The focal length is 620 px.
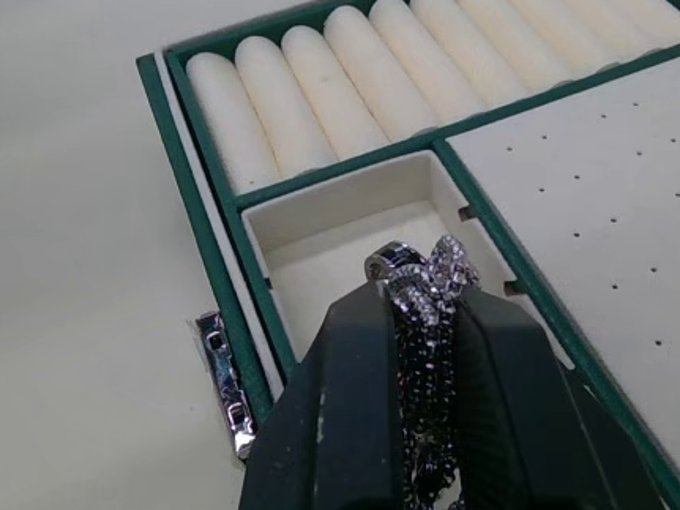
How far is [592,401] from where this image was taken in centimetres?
7.0

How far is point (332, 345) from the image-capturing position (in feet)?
0.25

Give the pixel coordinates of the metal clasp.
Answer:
(220, 376)

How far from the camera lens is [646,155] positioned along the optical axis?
13.8 cm

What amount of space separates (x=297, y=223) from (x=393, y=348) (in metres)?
0.09

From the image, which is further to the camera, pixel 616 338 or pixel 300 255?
pixel 300 255

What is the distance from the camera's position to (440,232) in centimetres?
15.9

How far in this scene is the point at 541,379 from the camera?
70 millimetres

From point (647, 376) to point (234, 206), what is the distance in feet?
0.31

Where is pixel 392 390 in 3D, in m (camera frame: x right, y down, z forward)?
(0.006, 0.015, 0.068)

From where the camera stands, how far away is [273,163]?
0.16 meters

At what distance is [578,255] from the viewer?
12.5cm

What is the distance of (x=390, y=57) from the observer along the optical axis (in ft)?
0.56

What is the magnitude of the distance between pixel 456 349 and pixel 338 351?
2.1 cm

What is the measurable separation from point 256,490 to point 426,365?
0.03 meters

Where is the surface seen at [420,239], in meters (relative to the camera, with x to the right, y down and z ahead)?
(0.021, -0.004, 0.160)

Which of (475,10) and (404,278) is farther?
(475,10)

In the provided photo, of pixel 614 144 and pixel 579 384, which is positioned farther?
pixel 614 144
